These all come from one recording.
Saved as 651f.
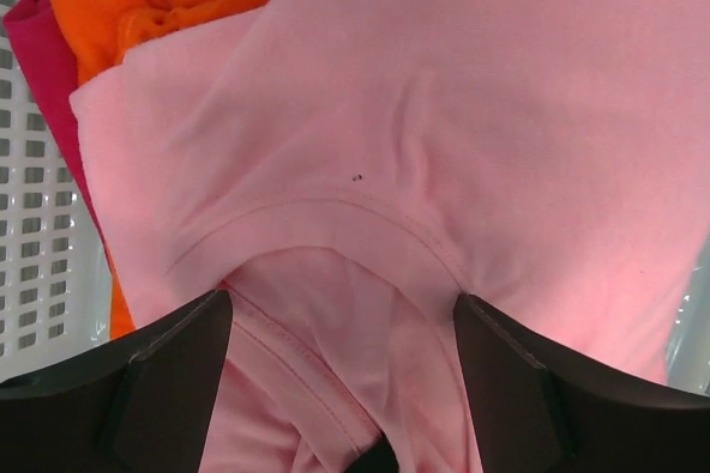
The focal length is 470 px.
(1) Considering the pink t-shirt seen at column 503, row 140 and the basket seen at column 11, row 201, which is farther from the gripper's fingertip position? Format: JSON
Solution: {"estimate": "basket"}
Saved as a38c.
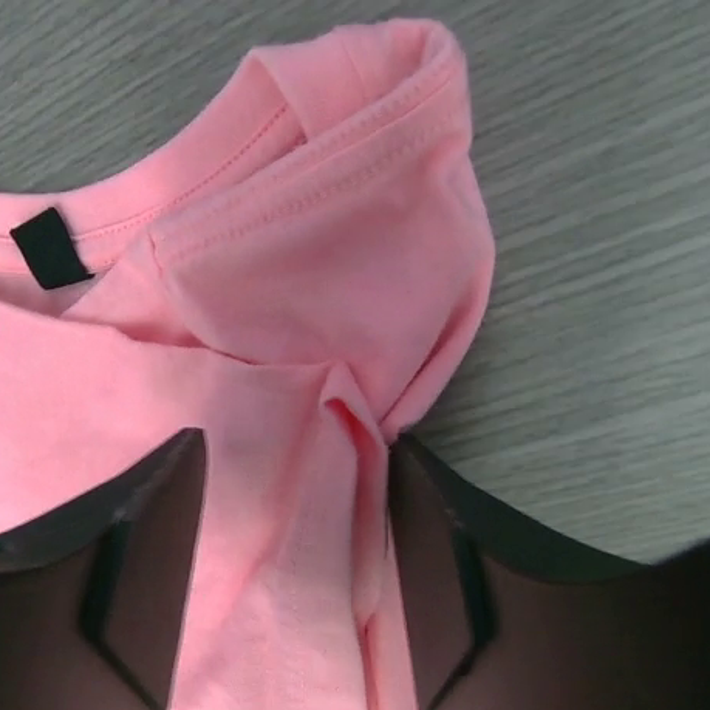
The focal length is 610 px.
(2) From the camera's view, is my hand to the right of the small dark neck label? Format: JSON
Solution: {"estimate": true}
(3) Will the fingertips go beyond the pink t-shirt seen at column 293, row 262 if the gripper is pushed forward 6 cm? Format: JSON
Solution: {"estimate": true}
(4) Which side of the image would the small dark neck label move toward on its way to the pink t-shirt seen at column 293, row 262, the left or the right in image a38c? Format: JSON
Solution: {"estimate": "right"}
